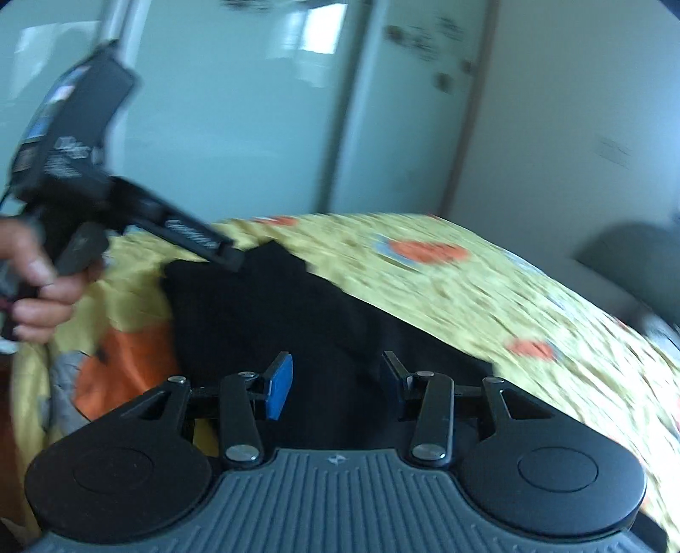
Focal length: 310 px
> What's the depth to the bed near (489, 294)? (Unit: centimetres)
The camera is 44.8 centimetres from the bed near (489, 294).
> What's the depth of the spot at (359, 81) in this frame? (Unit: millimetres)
Depth: 861 millimetres.
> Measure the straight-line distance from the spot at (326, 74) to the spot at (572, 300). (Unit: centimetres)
Somewhere around 91.0 centimetres.
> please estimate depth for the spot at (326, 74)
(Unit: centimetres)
It's 83.2 centimetres away.
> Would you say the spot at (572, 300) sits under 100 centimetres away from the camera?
Yes
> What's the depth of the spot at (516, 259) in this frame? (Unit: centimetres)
66.1 centimetres.
